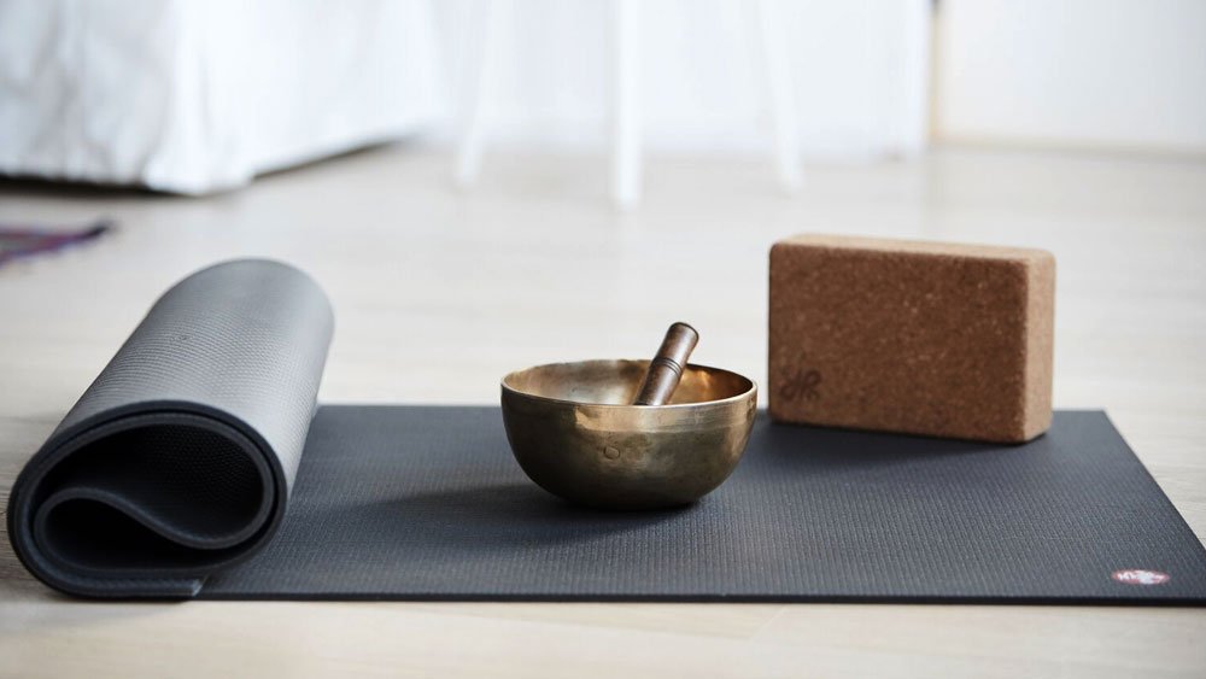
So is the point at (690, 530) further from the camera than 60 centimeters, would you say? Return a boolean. True
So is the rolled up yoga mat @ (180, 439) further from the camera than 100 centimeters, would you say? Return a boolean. True
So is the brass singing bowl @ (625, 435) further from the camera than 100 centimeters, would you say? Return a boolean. True
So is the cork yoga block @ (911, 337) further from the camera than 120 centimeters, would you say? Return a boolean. True
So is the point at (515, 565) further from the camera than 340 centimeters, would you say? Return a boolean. False
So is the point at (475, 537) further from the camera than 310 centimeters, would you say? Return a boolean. False
